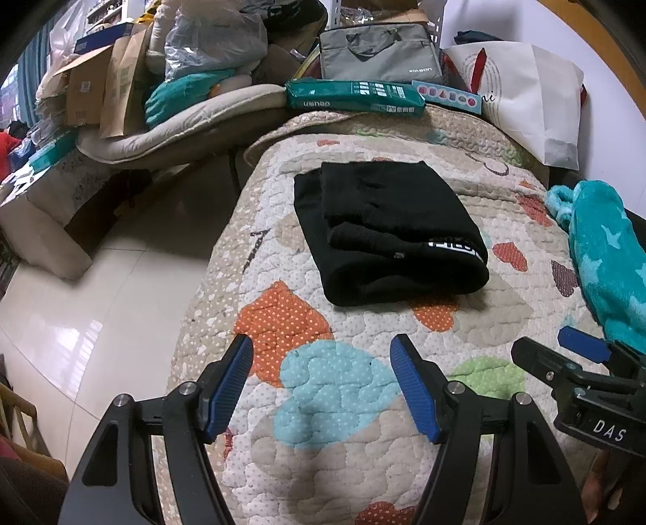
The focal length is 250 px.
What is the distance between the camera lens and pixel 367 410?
156mm

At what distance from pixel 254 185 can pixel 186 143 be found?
266 mm

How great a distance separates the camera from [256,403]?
160 mm

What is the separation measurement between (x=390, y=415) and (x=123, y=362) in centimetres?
68.7

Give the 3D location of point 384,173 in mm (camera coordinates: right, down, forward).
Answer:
(73, -114, 269)

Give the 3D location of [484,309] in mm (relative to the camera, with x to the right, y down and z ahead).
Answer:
(171, 41, 219)

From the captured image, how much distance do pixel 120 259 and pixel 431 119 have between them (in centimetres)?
111.8

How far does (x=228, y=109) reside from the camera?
16.46 inches

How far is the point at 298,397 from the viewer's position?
0.535ft

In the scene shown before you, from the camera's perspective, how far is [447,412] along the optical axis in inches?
2.51

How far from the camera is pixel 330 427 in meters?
0.15

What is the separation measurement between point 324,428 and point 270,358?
0.227 ft

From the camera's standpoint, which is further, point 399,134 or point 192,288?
point 192,288

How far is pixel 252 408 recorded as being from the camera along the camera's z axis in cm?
15.7

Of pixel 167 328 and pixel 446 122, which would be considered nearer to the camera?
pixel 446 122

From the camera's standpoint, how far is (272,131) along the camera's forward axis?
18.79 inches

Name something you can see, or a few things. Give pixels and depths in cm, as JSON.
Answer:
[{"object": "teal paper pack", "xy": [355, 99], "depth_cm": 46.4}, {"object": "quilted heart-pattern bedspread", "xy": [343, 404], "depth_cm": 15.9}, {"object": "black pants", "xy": [387, 230], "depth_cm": 20.3}]

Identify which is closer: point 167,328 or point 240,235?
point 240,235
